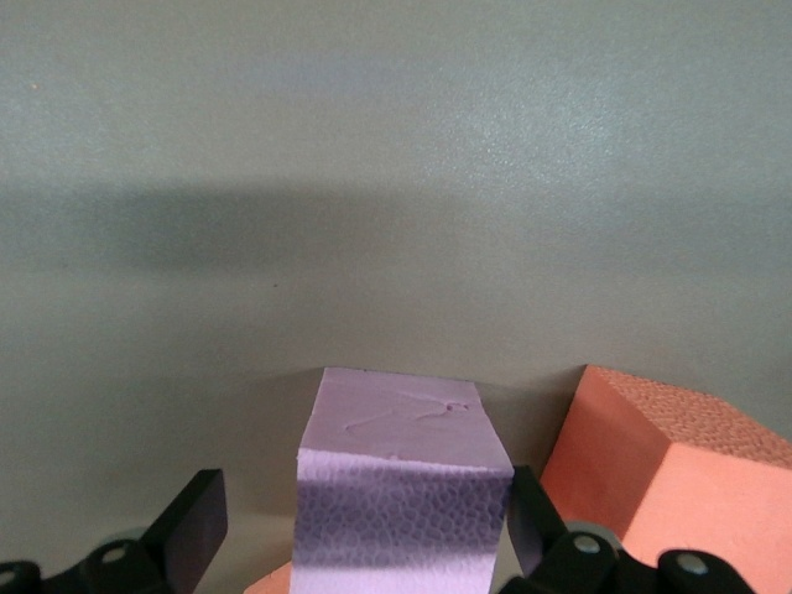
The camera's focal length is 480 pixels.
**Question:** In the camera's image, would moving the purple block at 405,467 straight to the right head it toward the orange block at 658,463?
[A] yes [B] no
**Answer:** [A]

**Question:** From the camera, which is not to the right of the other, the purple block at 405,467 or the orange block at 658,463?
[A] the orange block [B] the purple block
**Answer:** [B]

